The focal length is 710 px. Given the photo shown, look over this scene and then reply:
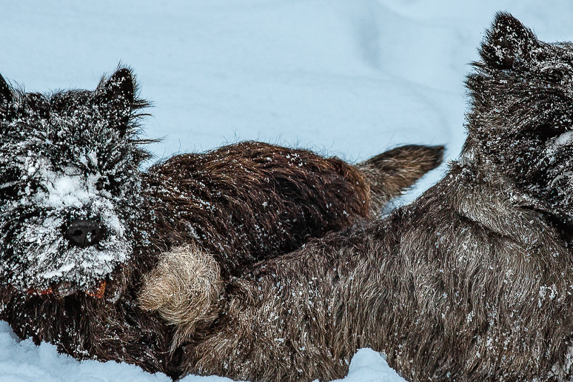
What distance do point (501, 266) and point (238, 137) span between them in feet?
6.96

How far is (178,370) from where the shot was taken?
2839 mm

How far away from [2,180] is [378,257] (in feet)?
4.65

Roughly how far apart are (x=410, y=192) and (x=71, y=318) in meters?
1.85

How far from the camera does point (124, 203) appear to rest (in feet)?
8.80

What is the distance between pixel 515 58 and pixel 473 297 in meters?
0.93

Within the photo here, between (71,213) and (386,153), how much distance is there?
6.15 feet

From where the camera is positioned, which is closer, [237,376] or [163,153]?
[237,376]

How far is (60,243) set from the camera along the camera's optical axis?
2.48 m

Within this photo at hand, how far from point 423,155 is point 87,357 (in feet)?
6.57

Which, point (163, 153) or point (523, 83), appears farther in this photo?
point (163, 153)

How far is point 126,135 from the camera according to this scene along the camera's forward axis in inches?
112

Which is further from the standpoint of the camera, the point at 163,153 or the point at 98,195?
the point at 163,153

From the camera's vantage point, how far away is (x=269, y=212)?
10.0ft

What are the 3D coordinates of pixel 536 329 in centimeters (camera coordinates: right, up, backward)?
(94, -52, -262)

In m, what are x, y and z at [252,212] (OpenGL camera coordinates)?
(-0.14, -0.09, -3.03)

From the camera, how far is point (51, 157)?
2551 millimetres

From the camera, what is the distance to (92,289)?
104 inches

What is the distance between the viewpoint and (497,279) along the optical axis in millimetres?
2660

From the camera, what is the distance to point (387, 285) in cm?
278

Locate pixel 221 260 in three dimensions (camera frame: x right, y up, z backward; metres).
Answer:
(-0.26, -0.28, -2.94)
